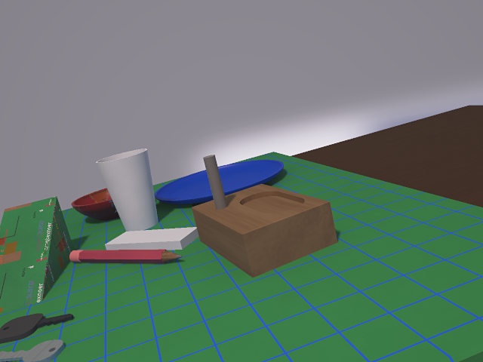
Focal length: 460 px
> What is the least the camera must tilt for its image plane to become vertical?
12°
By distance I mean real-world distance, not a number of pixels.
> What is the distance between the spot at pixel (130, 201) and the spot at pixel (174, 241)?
9.3 cm
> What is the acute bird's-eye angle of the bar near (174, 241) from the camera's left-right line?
26°
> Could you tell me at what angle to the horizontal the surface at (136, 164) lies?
84°
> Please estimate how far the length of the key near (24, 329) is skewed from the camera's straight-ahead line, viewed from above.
86°
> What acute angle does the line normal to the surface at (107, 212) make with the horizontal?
46°
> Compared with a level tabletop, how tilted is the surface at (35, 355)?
0°
